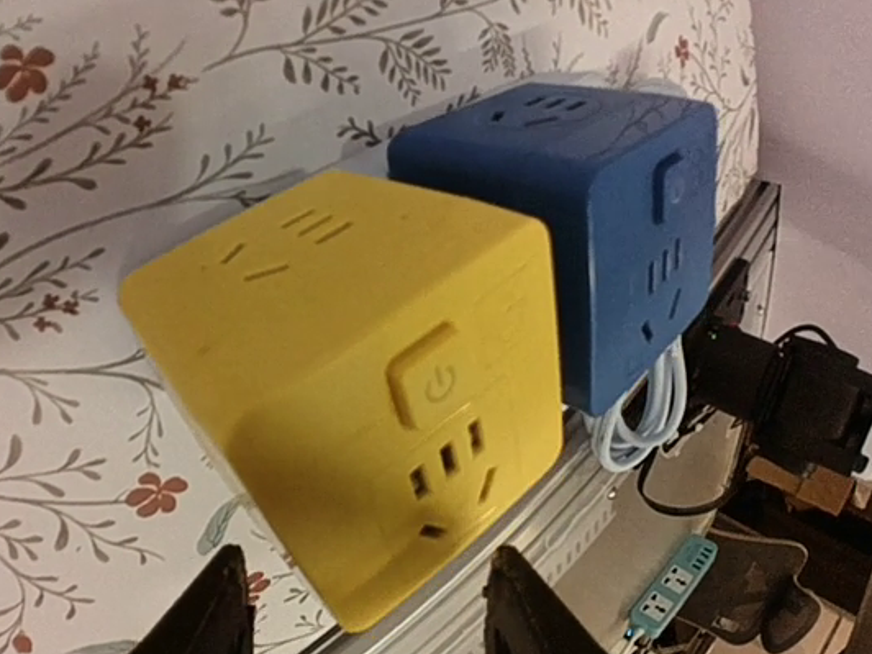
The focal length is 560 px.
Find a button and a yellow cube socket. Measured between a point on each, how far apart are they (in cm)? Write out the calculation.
Button: pixel (431, 376), depth ≈ 7.5 cm
Yellow cube socket: pixel (356, 335), depth ≈ 7.0 cm
Offset across the image ≈ 1.2 cm
Depth offset = 7.5 - 7.0 = 0.5 cm
Straight-line distance = √(offset across the image² + depth offset²) = √(1.2² + 0.5²) = 1.3 cm
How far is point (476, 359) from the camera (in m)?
0.08
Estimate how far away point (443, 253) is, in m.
0.08
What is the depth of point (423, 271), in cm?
7.8
